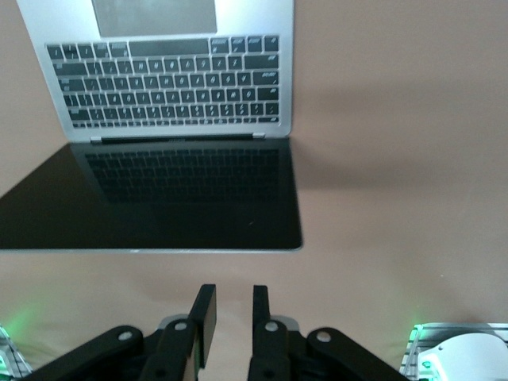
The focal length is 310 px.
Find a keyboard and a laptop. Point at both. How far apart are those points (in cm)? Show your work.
Keyboard: at (193, 81), depth ≈ 37.0 cm
Laptop: at (170, 90), depth ≈ 37.7 cm
Gap across the image ≈ 3.1 cm
Depth gap = 37.7 - 37.0 = 0.7 cm
Straight-line distance = √(gap across the image² + depth gap²) = √(3.1² + 0.7²) = 3.2 cm
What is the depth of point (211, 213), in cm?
27.1
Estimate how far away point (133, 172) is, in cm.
34.0
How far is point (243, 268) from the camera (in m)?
0.524
